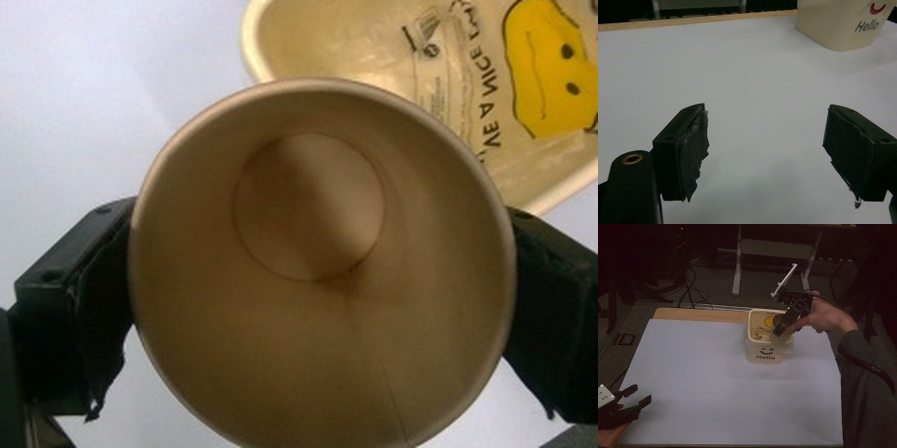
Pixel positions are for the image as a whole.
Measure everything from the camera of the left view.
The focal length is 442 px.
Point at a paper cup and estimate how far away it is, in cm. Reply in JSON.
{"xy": [318, 266], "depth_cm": 16.4}
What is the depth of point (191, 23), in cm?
34.3
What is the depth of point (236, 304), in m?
0.124
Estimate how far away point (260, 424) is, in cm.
8.6
